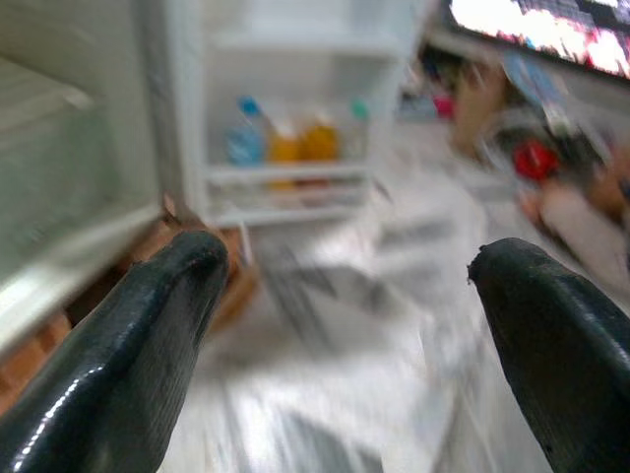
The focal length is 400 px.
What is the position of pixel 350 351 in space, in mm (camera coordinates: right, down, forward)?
(86, 283, 937)

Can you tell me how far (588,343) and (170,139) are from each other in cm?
74.1

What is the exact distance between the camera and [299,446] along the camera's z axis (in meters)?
0.778

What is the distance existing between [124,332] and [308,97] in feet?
2.565

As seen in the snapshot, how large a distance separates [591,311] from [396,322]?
3.243 ft

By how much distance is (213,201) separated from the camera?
2.499 ft

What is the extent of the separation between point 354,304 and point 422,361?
8.42 inches

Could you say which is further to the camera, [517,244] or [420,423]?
[420,423]

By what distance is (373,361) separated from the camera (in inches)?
36.49

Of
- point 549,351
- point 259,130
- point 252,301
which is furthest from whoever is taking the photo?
point 252,301

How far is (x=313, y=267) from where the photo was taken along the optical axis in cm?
110.9

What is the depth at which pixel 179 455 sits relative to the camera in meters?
0.743

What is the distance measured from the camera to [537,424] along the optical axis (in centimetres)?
7.6

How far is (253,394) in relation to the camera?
837 millimetres

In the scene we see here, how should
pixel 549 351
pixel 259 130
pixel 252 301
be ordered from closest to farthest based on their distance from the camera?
1. pixel 549 351
2. pixel 259 130
3. pixel 252 301

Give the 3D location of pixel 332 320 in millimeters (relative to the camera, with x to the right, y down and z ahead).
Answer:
(45, 223, 990)

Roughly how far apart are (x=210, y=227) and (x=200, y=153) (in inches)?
7.81

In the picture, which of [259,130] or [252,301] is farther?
[252,301]

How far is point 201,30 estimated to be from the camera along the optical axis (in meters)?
0.604

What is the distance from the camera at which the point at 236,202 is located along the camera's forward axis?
801 millimetres

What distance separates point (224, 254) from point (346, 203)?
79.8 cm

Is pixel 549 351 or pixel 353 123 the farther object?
pixel 353 123

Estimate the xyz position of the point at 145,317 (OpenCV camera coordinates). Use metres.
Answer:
(-0.026, 0.014, 0.062)
